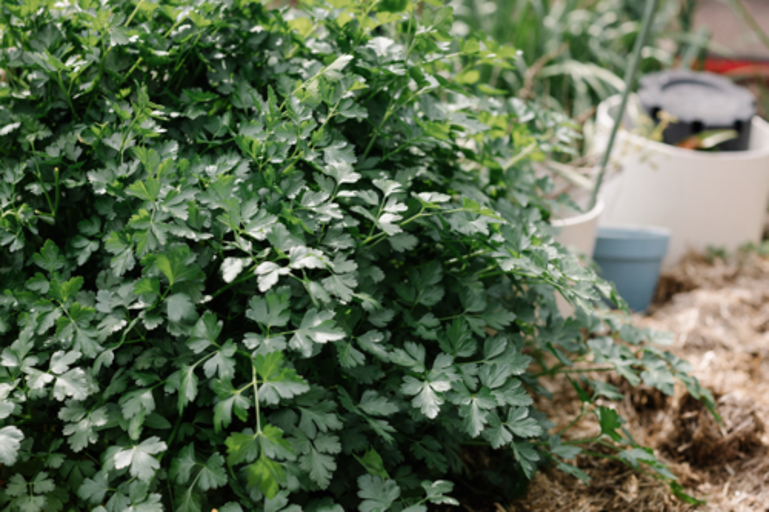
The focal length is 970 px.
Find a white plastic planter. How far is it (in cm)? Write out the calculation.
Position in the image: (577, 240)
Edges: (562, 315), (599, 199)
Apparent size = √((599 − 562)² + (315 − 199)²) = 122 px
Real size ≈ 16.8 cm
Distance from the camera = focal length × real size ÷ apparent size = 970 × 16.8 ÷ 122 = 133.6 cm
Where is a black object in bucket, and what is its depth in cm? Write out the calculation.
Position in the image: (699, 105)
Edges: (639, 88), (749, 120)
Apparent size = √((749 − 639)² + (120 − 88)²) = 115 px
Real size ≈ 21.8 cm
Distance from the camera = focal length × real size ÷ apparent size = 970 × 21.8 ÷ 115 = 183.9 cm
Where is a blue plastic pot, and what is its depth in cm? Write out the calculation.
Position in the image: (632, 260)
Edges: (626, 226), (642, 311)
Apparent size = √((642 − 626)² + (311 − 226)²) = 86 px
Real size ≈ 13.5 cm
Distance from the camera = focal length × real size ÷ apparent size = 970 × 13.5 ÷ 86 = 152.3 cm
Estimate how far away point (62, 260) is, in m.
0.946
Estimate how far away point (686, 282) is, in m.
1.682
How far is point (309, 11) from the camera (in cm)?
101.5
